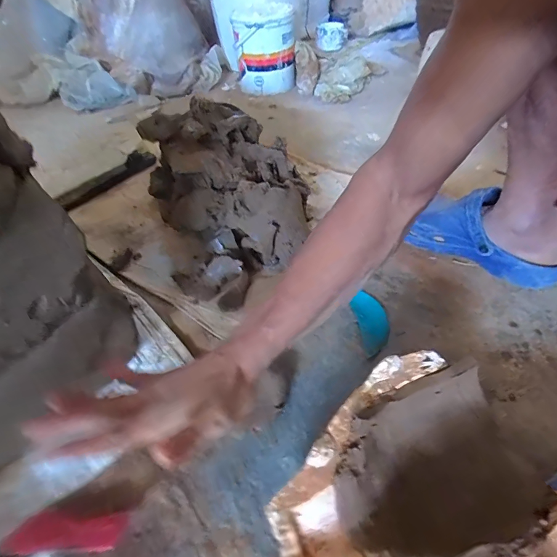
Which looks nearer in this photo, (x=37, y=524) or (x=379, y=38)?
(x=37, y=524)

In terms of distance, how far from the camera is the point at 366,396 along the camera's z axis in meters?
0.364

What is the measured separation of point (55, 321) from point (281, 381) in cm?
24.9

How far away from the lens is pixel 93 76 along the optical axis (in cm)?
113.6

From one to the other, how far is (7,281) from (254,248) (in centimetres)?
35.4

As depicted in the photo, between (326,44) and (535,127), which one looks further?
(326,44)

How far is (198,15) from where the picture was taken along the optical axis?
1.393 meters

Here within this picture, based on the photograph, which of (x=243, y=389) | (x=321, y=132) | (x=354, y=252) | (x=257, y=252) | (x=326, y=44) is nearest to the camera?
(x=243, y=389)

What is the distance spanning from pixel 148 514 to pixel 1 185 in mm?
330

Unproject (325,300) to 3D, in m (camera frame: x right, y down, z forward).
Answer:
(0.047, 0.023, 0.370)

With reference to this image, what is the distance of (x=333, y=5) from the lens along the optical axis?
1.463 meters

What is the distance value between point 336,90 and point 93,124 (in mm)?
724

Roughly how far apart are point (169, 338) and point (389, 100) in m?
0.888

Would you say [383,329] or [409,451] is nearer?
[409,451]

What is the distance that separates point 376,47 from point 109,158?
981 mm

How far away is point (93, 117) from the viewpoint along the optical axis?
110.0cm

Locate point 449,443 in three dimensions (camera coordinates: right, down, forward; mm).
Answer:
(169, 163, 365)

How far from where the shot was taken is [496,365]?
18.22 inches

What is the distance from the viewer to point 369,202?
36.6 centimetres

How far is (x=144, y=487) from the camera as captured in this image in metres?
0.391

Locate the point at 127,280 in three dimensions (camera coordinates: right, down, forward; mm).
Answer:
(-245, 4, 602)

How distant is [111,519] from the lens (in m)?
0.370

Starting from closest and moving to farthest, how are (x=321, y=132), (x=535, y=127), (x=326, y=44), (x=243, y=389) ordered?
(x=243, y=389) → (x=535, y=127) → (x=321, y=132) → (x=326, y=44)
